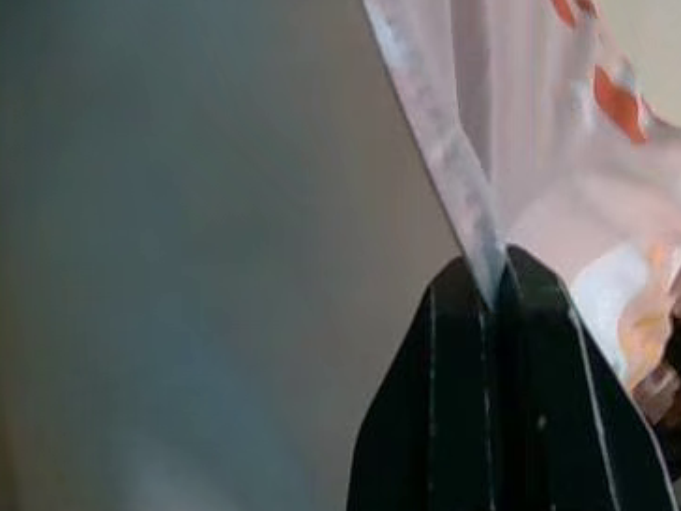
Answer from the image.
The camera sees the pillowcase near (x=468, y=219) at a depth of 9.6 centimetres.
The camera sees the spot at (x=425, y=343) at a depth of 8.2 centimetres.
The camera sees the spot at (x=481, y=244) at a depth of 9.3 centimetres.
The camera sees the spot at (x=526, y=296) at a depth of 8.2 centimetres.
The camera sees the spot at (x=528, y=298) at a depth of 8.3 centimetres.
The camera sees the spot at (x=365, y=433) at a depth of 7.6 centimetres.
